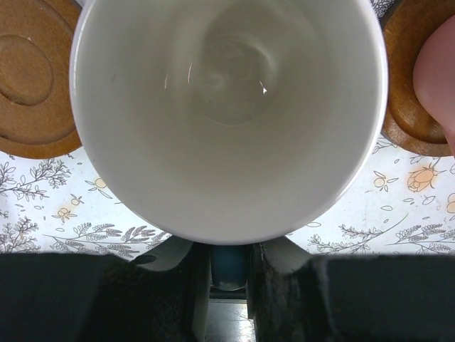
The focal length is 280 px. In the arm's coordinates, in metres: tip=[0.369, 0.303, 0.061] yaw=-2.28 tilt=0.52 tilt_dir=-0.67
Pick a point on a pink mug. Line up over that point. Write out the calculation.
Pink mug: at (437, 68)
Spot straight below the gripper: (228, 209)
Offset right in the picture: about 0.107 m
Offset up in the picture: about 0.071 m
Picture right, in the arm's axes = (cos(yaw), sin(yaw)) = (cos(-2.28), sin(-2.28)) = (-0.651, -0.759)
Picture up, in the arm's axes = (-sin(yaw), cos(yaw)) = (0.759, -0.651)
Move = offset right * picture right + offset up * picture up = 0.107 * (-0.651, -0.759) + 0.071 * (0.759, -0.651) = (-0.016, -0.127) m
Target = tip + move = (0.369, 0.303) + (-0.016, -0.127) = (0.353, 0.176) m
Distance to move = sqrt((-0.016)^2 + (-0.127)^2) = 0.128 m
Lined up before moving (within 0.02 m)? 0.128 >= 0.02, so no
